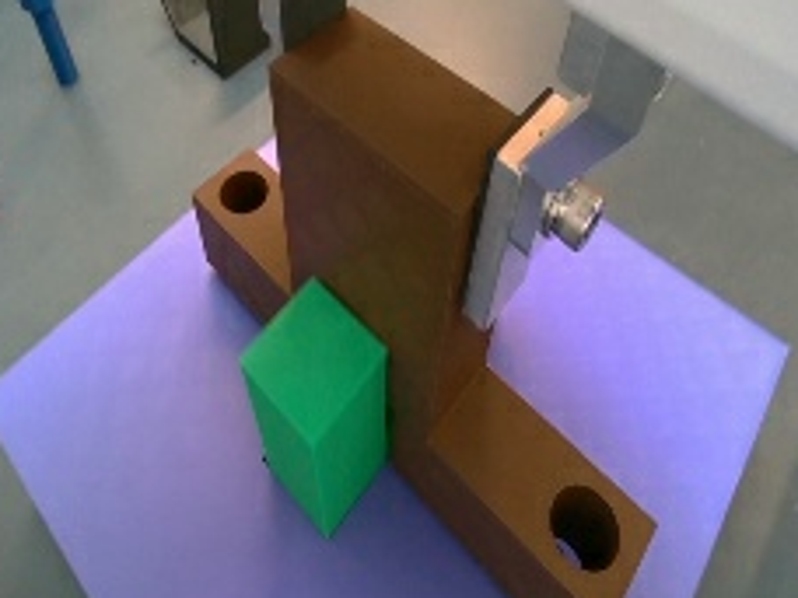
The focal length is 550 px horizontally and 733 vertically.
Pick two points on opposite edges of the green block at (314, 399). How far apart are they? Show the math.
Physical span ≈ 5.9 cm
Edge pixels: (255, 340), (381, 466)
Span in the image = sqrt((381 - 255)^2 + (466 - 340)^2) = 178 px
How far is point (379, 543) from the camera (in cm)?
18.4
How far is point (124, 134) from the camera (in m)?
0.370
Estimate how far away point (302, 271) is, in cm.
18.5
